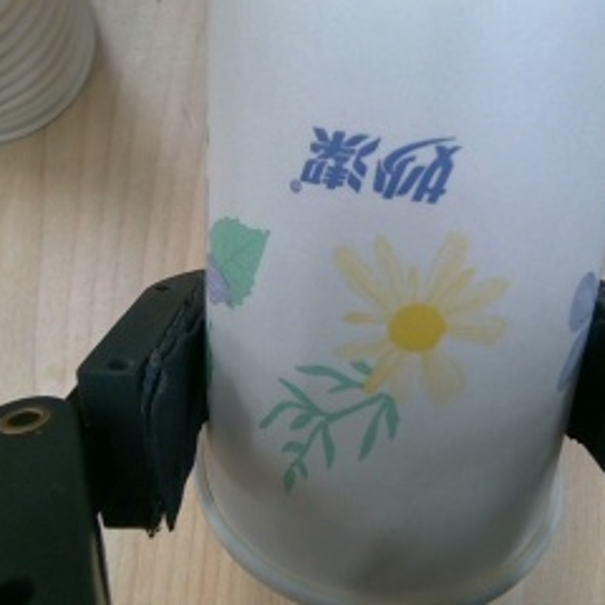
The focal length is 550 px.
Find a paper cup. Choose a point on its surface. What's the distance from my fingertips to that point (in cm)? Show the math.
Where the fingertips would meet: at (371, 339), depth ~ 11.4 cm
Paper cup: at (424, 119), depth ~ 4.8 cm
Ahead = object depth - fingertip depth = 4.8 - 11.4 = -6.6 cm
Right of the fingertips ~ -0.1 cm
Down from the fingertips ~ -2.3 cm
Straight-line distance = sqrt(ahead**2 + right**2 + down**2) = sqrt((-6.6)**2 + (-0.1)**2 + (-2.3)**2) = 7.0 cm
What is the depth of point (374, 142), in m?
0.049
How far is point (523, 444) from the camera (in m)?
0.063
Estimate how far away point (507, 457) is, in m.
0.063
